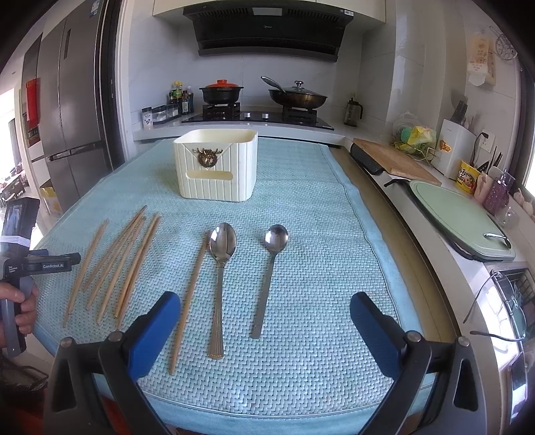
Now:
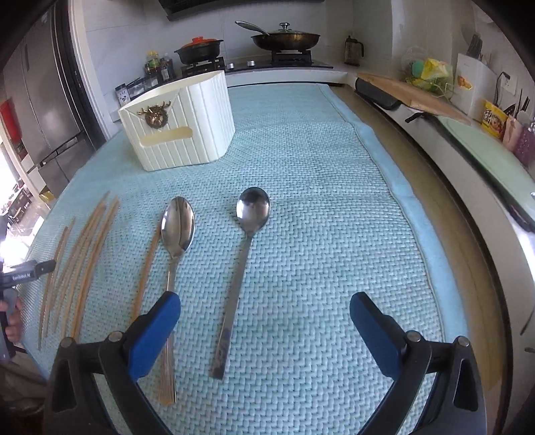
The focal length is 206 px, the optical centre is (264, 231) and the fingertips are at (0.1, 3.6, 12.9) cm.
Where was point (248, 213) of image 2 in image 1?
[274, 240]
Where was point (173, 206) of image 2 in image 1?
[221, 228]
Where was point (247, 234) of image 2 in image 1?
[272, 254]
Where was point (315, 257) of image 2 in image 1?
[315, 270]
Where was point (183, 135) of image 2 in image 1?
[224, 177]
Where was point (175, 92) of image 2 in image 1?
[227, 144]
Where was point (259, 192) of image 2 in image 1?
[282, 228]
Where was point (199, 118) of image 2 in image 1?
[240, 168]
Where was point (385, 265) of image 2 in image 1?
[358, 278]
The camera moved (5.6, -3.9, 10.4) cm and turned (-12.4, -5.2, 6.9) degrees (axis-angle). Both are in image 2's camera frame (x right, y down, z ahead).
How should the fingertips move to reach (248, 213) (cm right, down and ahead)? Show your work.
Same point in image 1: (274, 240)
Lens distortion: small
Corrected for the turn = (274, 240) rotated by (12.4, 5.2, -6.9) degrees = (291, 193)
Shift in x = 291 − 248 = 43 px
Pixels from centre = 291 − 264 = 27 px
Depth = (focal length × move right − pixels from centre × move ahead) ÷ shift = (206 × 5.6 − 27 × 10.4) ÷ 43 = (1153.6 − 280.8) ÷ 43 = 872.8 ÷ 43 = 20.3 cm
Right of the camera = (x − centre x) × depth ÷ focal length = (248 − 264) × 20.3 ÷ 206 = -1.6 cm
Down from the camera = (y − centre y) × depth ÷ focal length = (213 − 231) × 20.3 ÷ 206 = -1.8 cm
From the fingertips = (right, down, depth) − fingertips = (-1.6, -1.8, 20.3) − (0.1, 3.6, 12.9) = (-1.7, -5.4, 7.4) cm
Would closing now pinch that exact spot? no
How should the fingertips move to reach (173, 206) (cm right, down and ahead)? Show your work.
Same point in image 1: (221, 228)
Lens distortion: too large to triangulate
Estimated depth ≈ 20.4 cm
Right of the camera ≈ -9.7 cm
Down from the camera ≈ -2.7 cm
From the fingertips = (right, down, depth) − fingertips = (-9.7, -2.7, 20.4) − (0.1, 3.6, 12.9) = (-9.8, -6.3, 7.5) cm
Would closing now pinch that exact spot? no
